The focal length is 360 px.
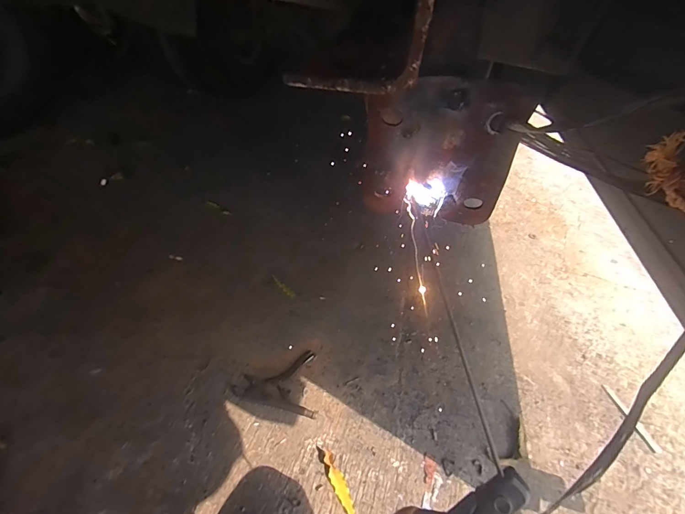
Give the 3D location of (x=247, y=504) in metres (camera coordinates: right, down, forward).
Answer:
(-0.191, 0.495, 0.727)

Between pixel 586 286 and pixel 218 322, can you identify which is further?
pixel 586 286

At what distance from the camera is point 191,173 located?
64.73 inches

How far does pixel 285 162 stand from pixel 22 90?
1.233 m

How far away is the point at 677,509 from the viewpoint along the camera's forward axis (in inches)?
31.84

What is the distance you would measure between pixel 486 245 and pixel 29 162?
1985 mm

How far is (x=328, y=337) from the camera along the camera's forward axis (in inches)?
41.74

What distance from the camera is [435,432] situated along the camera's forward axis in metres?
0.880

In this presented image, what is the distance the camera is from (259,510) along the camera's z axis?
2.370 feet

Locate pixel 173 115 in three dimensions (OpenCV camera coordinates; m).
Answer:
(-0.951, -0.794, 2.042)

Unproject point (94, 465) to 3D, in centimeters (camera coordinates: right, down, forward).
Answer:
(-51.0, 42.9, 74.7)

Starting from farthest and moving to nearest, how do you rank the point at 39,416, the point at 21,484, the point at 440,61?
the point at 39,416
the point at 21,484
the point at 440,61

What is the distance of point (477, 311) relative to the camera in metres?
1.172

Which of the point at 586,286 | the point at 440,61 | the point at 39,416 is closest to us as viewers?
the point at 440,61

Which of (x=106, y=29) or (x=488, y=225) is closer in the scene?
(x=106, y=29)

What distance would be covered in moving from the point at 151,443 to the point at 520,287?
1.185 m

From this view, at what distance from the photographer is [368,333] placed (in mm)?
1086

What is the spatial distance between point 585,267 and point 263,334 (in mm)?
1207

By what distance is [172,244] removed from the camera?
1.305 metres

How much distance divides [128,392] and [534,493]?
0.971 meters

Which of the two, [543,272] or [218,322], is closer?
[218,322]

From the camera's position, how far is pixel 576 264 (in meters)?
1.386

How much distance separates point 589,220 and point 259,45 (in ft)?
6.540
